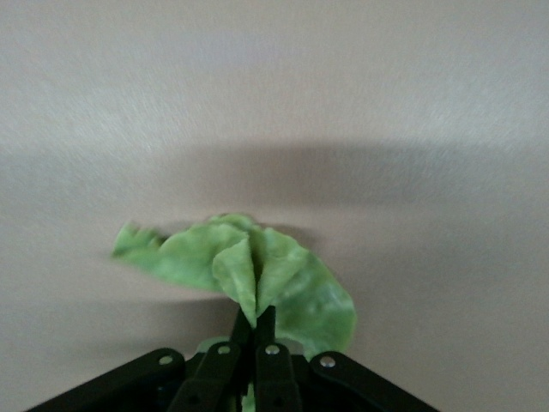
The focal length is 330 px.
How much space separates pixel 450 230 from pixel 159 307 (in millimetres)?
152

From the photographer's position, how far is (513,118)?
16.2 cm

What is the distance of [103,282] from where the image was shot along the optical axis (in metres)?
0.16

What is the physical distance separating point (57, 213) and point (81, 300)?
0.04 metres

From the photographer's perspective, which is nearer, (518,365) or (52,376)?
(52,376)

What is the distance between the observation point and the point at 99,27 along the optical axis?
0.14 m

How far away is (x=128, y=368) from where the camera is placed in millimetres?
105

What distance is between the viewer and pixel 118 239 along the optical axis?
0.508 ft

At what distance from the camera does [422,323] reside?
6.96 inches

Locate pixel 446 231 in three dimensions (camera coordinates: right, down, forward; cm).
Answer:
(8.6, 1.1, 16.9)

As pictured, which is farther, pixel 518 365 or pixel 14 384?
pixel 518 365

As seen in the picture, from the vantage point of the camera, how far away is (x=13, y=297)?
0.16 m

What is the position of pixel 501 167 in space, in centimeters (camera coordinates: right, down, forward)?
(11.3, -2.1, 16.5)

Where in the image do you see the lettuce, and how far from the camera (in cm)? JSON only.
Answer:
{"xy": [249, 267], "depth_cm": 14.2}

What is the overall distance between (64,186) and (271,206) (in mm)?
95

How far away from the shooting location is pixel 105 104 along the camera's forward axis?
14.5cm

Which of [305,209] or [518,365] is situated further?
[518,365]

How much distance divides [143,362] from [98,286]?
2.65 inches
